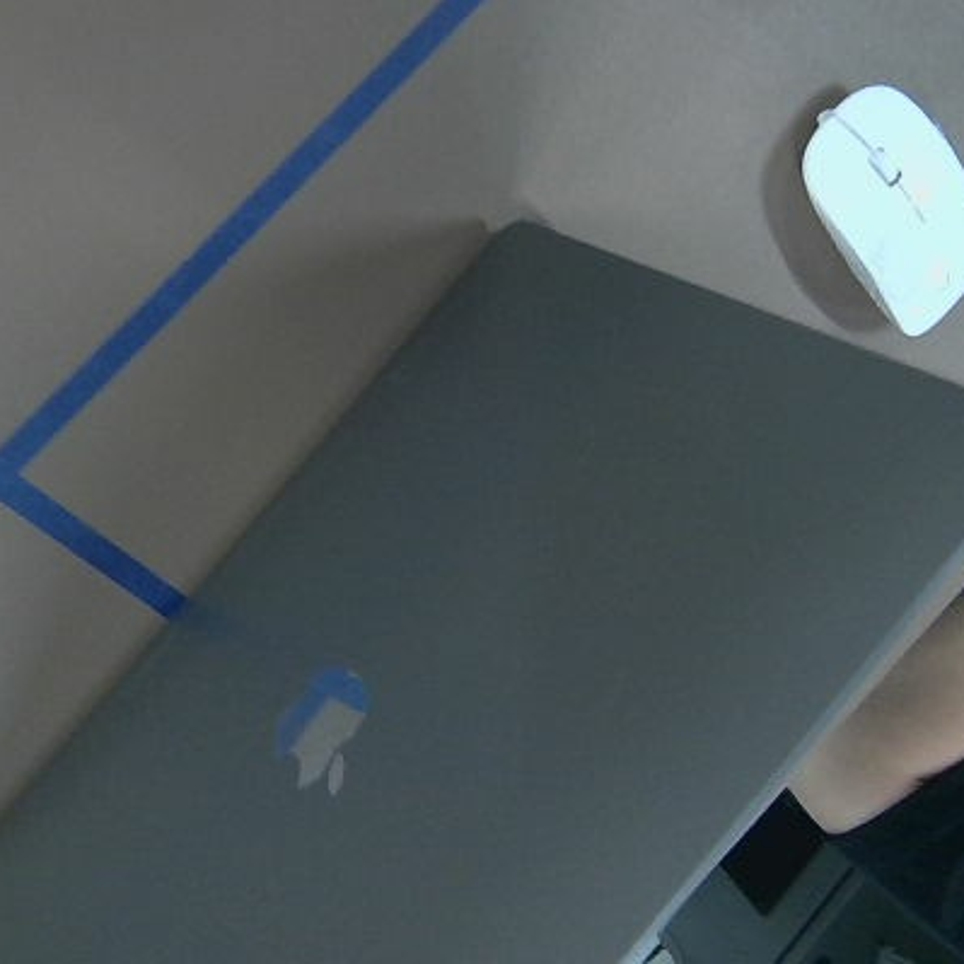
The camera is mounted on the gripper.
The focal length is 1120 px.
With respect to the mouse, does the apple logo appear down or up in the frame?

down

Taking the mouse as the fixed target, in which direction, right or left, must the apple logo travel within the frame?

right

Would the robot find the mouse too wide for its fingers, which open to 10 cm? True or false?

False.

